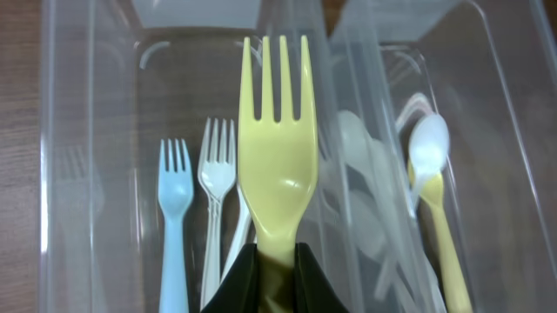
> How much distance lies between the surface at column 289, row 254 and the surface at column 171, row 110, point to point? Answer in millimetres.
179 millimetres
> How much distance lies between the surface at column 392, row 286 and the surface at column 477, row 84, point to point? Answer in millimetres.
223 millimetres
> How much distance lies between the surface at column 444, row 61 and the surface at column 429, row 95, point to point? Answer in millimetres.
45 millimetres
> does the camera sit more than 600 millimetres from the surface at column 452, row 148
nope
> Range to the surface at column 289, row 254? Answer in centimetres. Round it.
9 centimetres
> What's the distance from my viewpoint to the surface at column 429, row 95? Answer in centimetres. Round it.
28 centimetres
